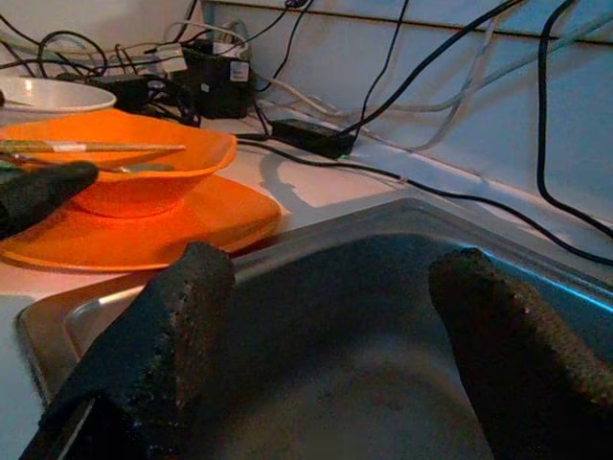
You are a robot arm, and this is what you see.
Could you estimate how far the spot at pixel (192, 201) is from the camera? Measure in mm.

370 millimeters

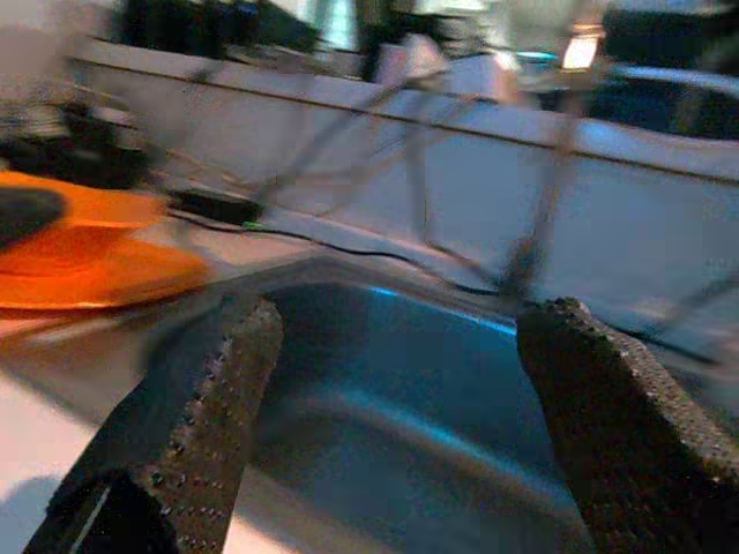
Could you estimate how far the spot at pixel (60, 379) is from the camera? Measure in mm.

272 millimeters

